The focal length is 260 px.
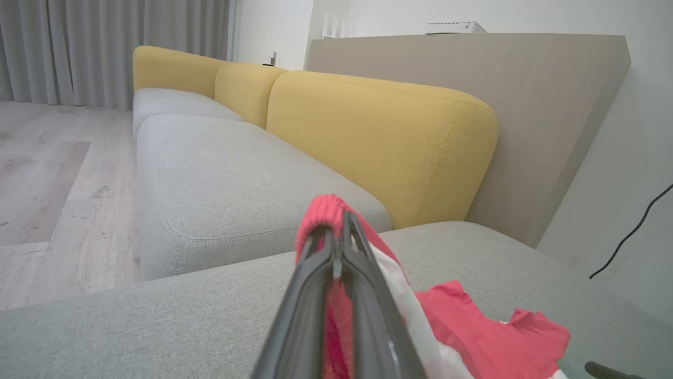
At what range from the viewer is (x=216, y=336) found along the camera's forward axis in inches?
8.84

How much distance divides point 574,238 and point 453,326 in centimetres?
95.3

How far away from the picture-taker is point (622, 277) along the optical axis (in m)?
0.761

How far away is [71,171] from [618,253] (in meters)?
2.275

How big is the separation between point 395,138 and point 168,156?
2.095 ft

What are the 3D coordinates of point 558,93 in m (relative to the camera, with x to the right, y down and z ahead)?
(0.621, -0.302, 0.693)

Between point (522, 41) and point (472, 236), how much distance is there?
0.643m

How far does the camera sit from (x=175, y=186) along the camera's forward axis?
0.544 meters

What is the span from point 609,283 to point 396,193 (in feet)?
2.524

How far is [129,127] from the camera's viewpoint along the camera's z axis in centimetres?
208.7

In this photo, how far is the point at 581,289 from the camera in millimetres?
440

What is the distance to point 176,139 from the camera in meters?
0.827

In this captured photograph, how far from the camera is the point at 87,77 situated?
2377 millimetres

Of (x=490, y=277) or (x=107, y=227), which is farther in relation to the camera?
(x=107, y=227)

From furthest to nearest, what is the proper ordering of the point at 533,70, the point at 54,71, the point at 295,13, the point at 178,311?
the point at 54,71
the point at 295,13
the point at 533,70
the point at 178,311

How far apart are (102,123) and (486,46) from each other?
8.835 ft

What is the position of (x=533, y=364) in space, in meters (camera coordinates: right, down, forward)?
(0.177, 0.147, 0.221)

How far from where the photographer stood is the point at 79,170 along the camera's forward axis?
4.033ft

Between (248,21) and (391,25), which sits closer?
(391,25)

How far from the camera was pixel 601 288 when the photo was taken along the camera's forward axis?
465mm

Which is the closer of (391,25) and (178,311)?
(178,311)

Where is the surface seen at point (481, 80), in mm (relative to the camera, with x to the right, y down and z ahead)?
(489, -408, 852)

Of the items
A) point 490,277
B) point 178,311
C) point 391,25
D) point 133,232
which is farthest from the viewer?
point 391,25
